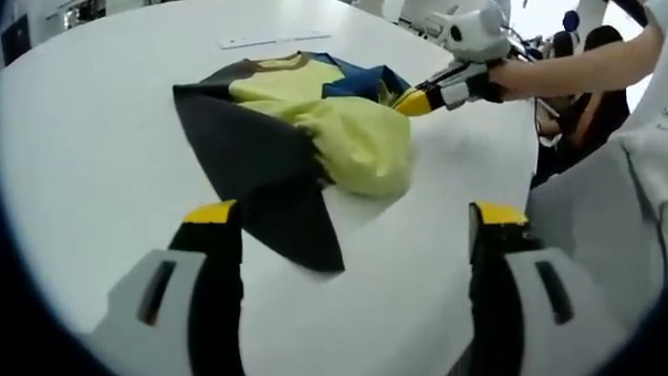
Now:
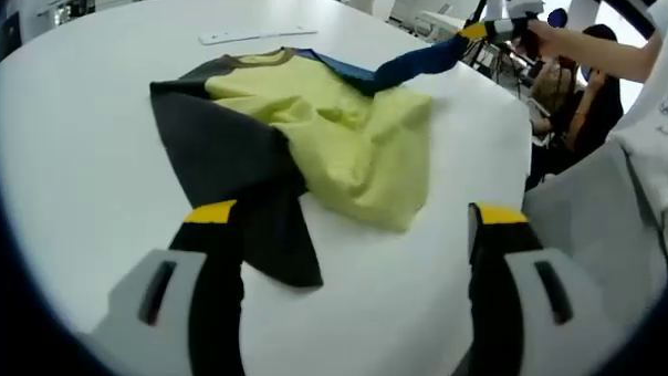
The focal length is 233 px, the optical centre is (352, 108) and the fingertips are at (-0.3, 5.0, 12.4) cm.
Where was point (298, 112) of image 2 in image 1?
[320, 113]
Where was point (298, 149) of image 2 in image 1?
[322, 147]
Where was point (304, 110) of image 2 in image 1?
[326, 110]
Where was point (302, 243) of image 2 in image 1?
[325, 232]
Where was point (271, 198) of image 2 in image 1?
[297, 191]
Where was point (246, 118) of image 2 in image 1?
[270, 119]
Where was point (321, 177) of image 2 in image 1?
[345, 171]
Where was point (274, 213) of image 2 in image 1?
[301, 205]
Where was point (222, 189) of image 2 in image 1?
[250, 185]
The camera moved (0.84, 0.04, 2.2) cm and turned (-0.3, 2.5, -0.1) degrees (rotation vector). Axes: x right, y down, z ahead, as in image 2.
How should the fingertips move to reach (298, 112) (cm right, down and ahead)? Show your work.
Match in image 1: (320, 113)
Lens distortion: small
With the camera's turn undone = (320, 113) rotated by (0.3, -2.5, 0.1) degrees = (310, 112)
Parallax in x = 310 - 298 = 12 px
Pixels from centre = 310 - 352 = -42 px
Depth = (focal length * move right - pixels from centre * move ahead) / parallax = (233 * 0.84 - (-42) * 2.2) / 12 = (195.72 - (-92.4)) / 12 = 288.12 / 12 = 24.0 cm
Right of the camera = (x - centre x) * depth / focal length = (298 - 352) * 24.0 / 233 = -5.6 cm
Down from the camera = (y - centre y) * depth / focal length = (112 - 108) * 24.0 / 233 = 0.4 cm
Offset = (right, down, depth) - fingertips = (-5.6, 0.4, 24.0) - (-0.3, 5.0, 12.4) = (-5.3, -4.6, 11.6) cm
Between the fingers? no
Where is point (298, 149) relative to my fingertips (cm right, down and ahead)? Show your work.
Match in image 1: (322, 147)
Lens distortion: small
With the camera's turn undone = (322, 147) rotated by (0.3, -2.5, 0.1) degrees = (312, 146)
Parallax in x = 312 - 298 = 14 px
Pixels from centre = 312 - 352 = -40 px
Depth = (focal length * move right - pixels from centre * move ahead) / parallax = (233 * 0.84 - (-40) * 2.2) / 14 = (195.72 - (-88)) / 14 = 283.72 / 14 = 20.3 cm
Right of the camera ~ -4.9 cm
Down from the camera ~ 3.7 cm
Offset = (right, down, depth) - fingertips = (-4.9, 3.7, 20.3) - (-0.3, 5.0, 12.4) = (-4.6, -1.3, 7.9) cm
Between the fingers? no
